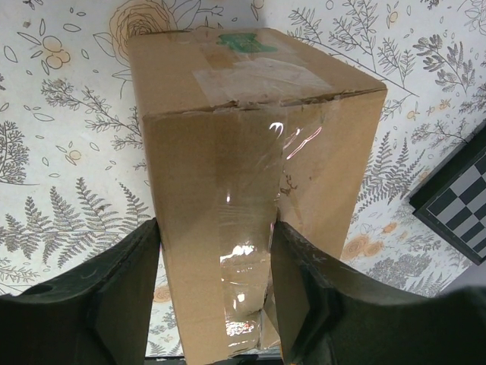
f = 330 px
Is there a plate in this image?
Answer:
nope
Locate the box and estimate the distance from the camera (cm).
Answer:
242,137, 11.2 cm
